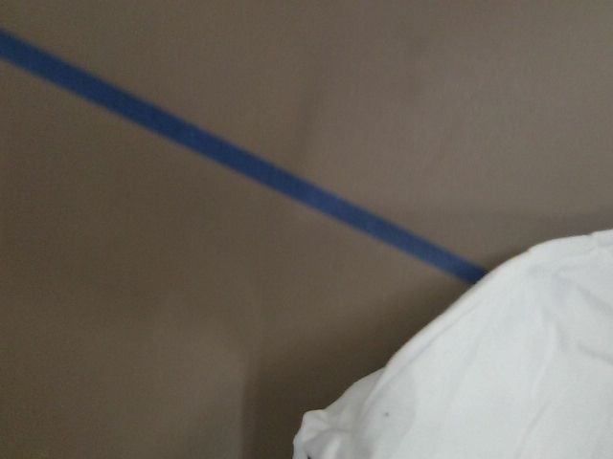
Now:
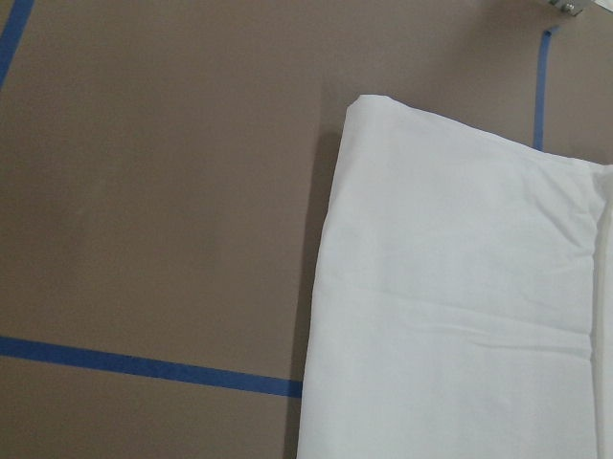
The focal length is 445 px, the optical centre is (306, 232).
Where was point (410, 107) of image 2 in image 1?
out of view
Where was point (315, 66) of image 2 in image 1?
out of view
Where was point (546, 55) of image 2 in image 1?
out of view
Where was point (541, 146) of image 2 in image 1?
out of view
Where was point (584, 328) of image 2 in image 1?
out of view
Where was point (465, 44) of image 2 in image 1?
out of view
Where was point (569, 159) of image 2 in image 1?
out of view
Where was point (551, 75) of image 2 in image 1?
out of view
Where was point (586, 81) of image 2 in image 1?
out of view
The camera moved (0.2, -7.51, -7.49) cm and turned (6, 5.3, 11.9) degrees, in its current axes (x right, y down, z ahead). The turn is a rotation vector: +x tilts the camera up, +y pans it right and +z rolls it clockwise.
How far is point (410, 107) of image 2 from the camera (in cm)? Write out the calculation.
Same point in image 1: out of view, so can't triangulate
Depth by eye ≈ 33.6 cm
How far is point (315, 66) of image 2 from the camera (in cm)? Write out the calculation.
Same point in image 1: out of view, so can't triangulate
Depth by eye ≈ 32.7 cm
